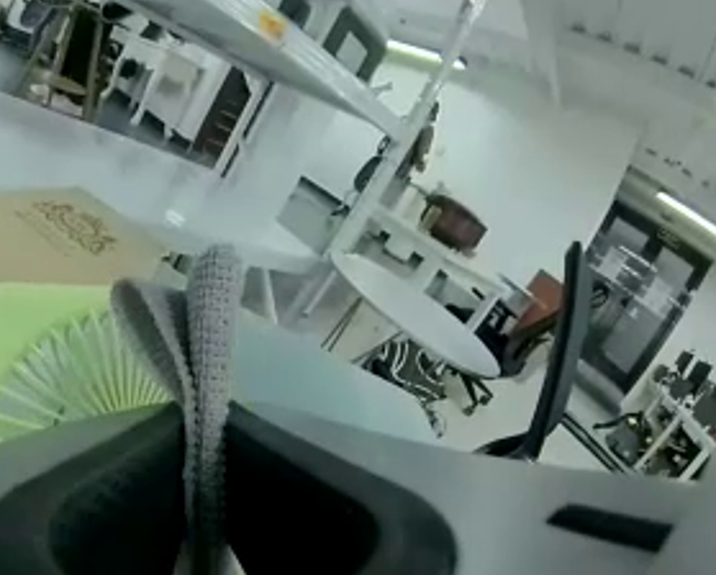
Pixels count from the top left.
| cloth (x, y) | (206, 355) |
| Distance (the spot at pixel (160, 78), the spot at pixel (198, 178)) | 2.79m. |
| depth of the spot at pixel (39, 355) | 0.10m. |
